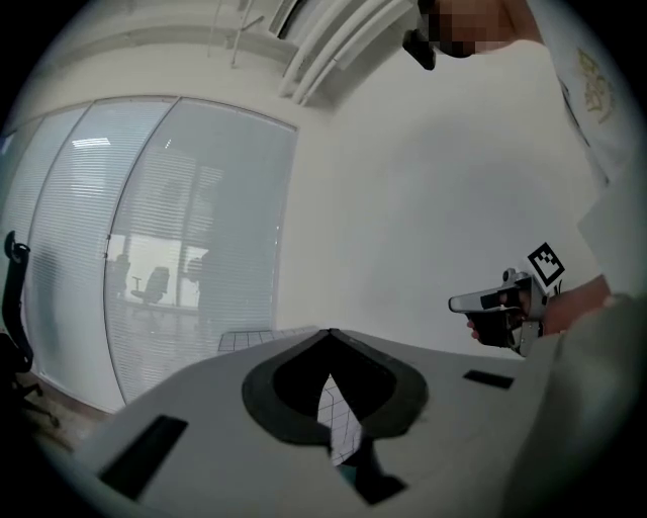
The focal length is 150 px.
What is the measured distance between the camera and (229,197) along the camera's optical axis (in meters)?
0.815

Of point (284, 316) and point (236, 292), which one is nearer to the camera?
point (236, 292)

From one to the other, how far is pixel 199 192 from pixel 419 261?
3.847 ft

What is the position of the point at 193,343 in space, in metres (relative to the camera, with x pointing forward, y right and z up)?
(0.635, -0.737, -0.485)

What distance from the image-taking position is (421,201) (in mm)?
504

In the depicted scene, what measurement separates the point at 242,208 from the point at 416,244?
3.110 feet

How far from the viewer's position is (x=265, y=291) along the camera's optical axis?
896mm

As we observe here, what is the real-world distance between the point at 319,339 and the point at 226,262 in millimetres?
891

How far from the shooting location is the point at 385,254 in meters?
0.624

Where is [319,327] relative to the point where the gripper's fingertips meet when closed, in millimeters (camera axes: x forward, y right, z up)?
(858, -37, -414)

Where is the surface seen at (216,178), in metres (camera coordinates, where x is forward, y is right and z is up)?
(0.772, -0.670, 0.495)

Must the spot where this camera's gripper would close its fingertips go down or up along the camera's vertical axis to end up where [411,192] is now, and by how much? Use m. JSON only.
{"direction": "up", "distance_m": 0.316}

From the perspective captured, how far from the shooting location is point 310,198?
1.110 metres

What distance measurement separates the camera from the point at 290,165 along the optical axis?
105.0cm

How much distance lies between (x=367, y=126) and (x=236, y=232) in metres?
1.079

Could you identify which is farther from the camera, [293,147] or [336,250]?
[293,147]

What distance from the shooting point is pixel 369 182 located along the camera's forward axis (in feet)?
2.476

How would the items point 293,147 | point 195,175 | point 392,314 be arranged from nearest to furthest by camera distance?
point 392,314 → point 195,175 → point 293,147

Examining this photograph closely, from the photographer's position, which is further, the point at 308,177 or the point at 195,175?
the point at 308,177

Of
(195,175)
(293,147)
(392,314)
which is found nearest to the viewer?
(392,314)

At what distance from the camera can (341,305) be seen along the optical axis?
0.822m

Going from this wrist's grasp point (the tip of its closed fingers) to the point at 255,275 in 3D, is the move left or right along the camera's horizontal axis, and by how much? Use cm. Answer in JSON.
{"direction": "left", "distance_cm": 42.5}

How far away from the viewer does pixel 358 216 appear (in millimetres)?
800

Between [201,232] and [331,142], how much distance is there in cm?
128.9

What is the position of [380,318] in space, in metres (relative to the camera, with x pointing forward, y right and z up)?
(0.592, 0.236, -0.254)

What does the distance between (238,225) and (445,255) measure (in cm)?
102.0

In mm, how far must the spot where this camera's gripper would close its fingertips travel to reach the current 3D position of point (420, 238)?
532
